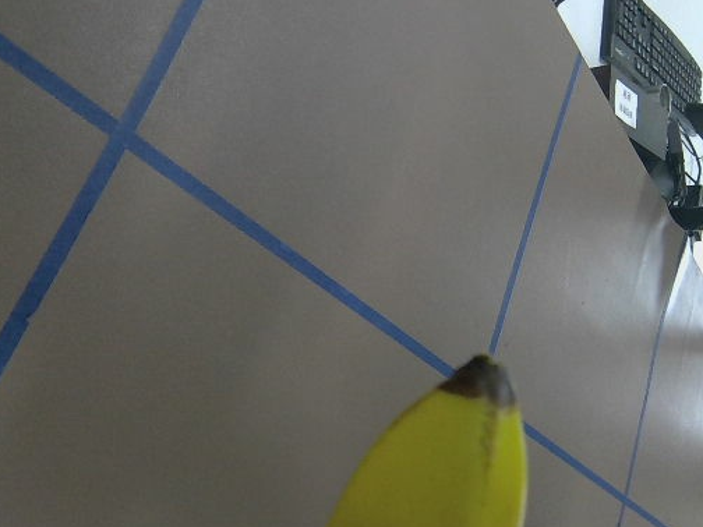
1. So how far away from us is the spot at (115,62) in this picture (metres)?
0.326 metres
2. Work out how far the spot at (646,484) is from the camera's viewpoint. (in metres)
0.899 metres
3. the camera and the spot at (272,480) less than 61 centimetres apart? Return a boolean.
True
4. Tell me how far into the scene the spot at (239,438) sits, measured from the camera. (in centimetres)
39.1 centimetres
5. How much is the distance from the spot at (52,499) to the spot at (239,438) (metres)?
0.113 metres
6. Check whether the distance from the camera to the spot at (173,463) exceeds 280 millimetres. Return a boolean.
True
